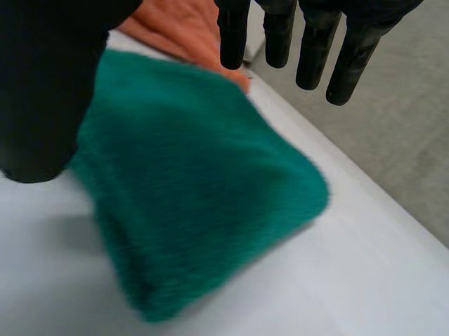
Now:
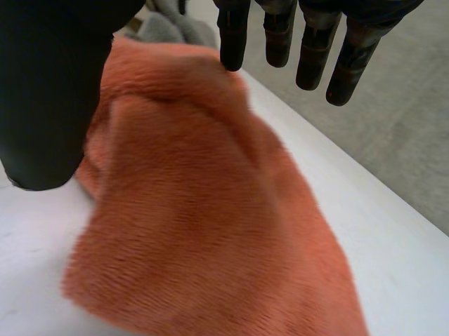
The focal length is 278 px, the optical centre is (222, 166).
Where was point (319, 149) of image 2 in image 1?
[346, 169]
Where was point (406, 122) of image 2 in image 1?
[431, 151]
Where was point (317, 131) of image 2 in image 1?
[340, 152]
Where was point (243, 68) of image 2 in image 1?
[268, 84]
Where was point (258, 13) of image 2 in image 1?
hidden
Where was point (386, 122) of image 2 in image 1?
[411, 149]
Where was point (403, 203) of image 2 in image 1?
[425, 231]
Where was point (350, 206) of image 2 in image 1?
[384, 228]
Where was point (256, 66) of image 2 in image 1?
[282, 84]
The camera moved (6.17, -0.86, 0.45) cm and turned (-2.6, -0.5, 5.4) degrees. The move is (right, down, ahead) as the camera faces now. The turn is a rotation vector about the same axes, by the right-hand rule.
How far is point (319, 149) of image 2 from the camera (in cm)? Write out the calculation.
Match in image 1: (346, 169)
Lens distortion: small
Without the rotation = (346, 169) rotated by (2.6, 0.5, -5.4) degrees = (348, 145)
Disparity in x = 348 - 319 = 29 px
Pixels from centre = 348 - 222 = 126 px
Depth = (focal length · move right - pixels from centre · move ahead) / disparity = (278 · 6.17 - 126 · 0.45) / 29 = (1715.26 - 56.7) / 29 = 1658.56 / 29 = 57.2 cm
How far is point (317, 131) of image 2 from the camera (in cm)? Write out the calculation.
Match in image 1: (340, 152)
Lens distortion: small
Without the rotation = (340, 152) rotated by (2.6, 0.5, -5.4) degrees = (341, 128)
Disparity in x = 341 - 317 = 24 px
Pixels from centre = 341 - 222 = 119 px
Depth = (focal length · move right - pixels from centre · move ahead) / disparity = (278 · 6.17 - 119 · 0.45) / 24 = (1715.26 - 53.55) / 24 = 1661.71 / 24 = 69.2 cm
